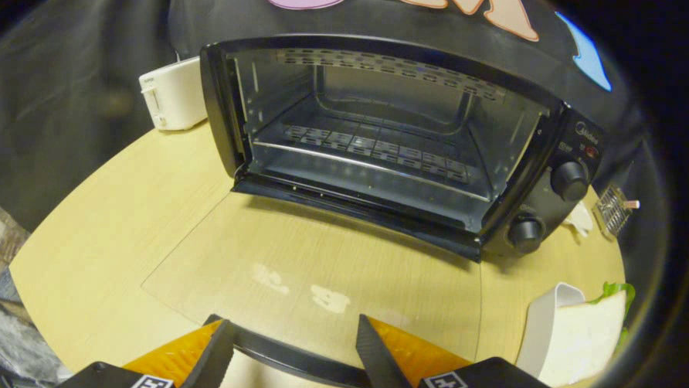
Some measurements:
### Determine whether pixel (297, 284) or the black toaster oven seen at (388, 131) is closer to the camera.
Should be pixel (297, 284).

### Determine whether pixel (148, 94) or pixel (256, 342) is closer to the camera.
Should be pixel (256, 342).

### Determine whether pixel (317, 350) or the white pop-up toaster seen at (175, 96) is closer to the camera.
Should be pixel (317, 350).

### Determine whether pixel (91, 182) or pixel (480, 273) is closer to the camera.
Should be pixel (480, 273).

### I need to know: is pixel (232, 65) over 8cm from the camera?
yes

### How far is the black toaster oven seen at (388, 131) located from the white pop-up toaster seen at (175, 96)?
Around 39.0cm, point to point.

